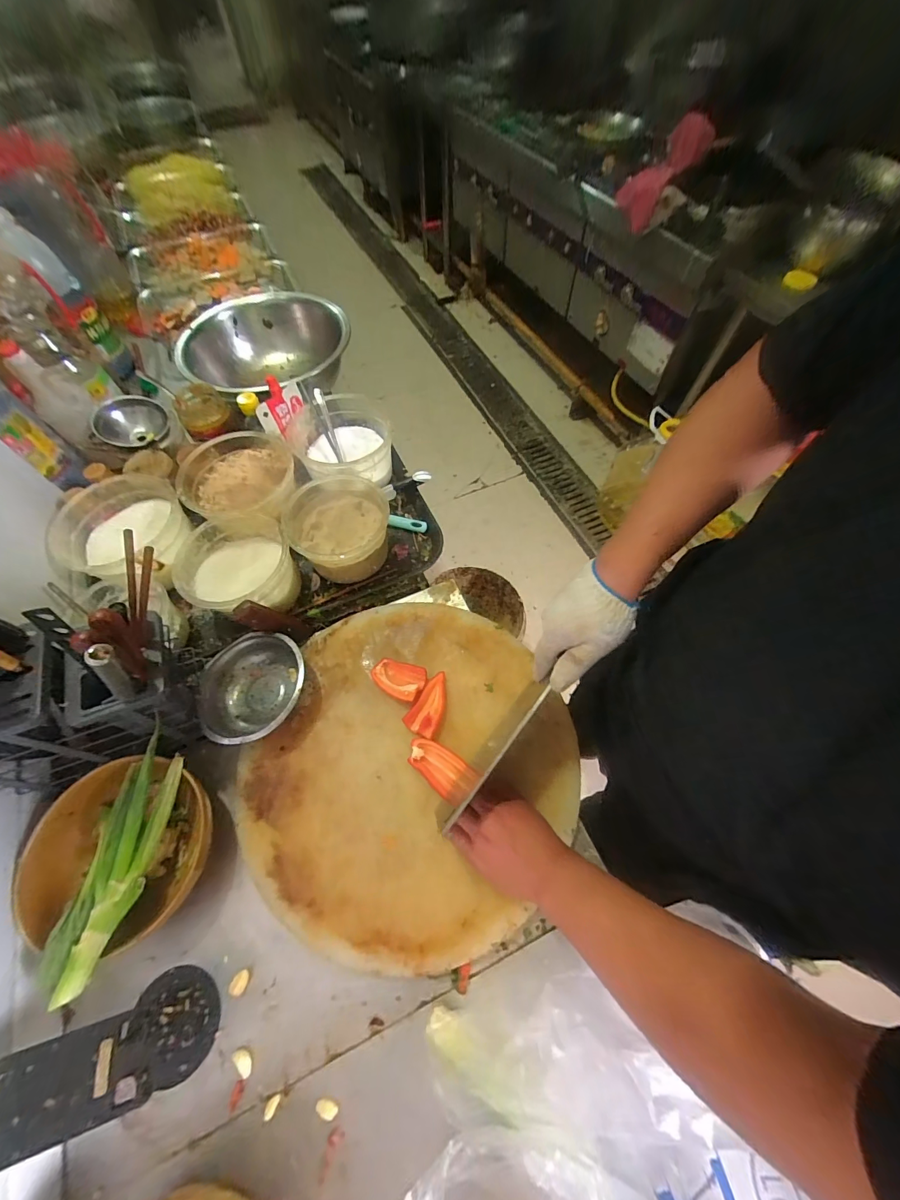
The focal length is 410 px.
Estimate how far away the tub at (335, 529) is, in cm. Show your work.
Opposite edges: (337, 475), (337, 583)
Real span ≈ 17.2 cm
Apparent span = 583 − 475 = 108 px
Distance from the camera = focal length × real span ÷ apparent span = 410 × 17.2 ÷ 108 = 65.3 cm
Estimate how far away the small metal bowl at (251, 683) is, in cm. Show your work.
Opposite edges: (251, 633), (251, 743)
Real span ≈ 14.4 cm
Apparent span = 743 − 633 = 110 px
Distance from the camera = focal length × real span ÷ apparent span = 410 × 14.4 ÷ 110 = 53.7 cm
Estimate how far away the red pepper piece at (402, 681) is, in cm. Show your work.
Opposite edges: (371, 671), (423, 688)
Real span ≈ 7.5 cm
Apparent span = √((423 − 371)² + (688 − 671)²) = 55 px
Distance from the camera = focal length × real span ÷ apparent span = 410 × 7.5 ÷ 55 = 55.9 cm
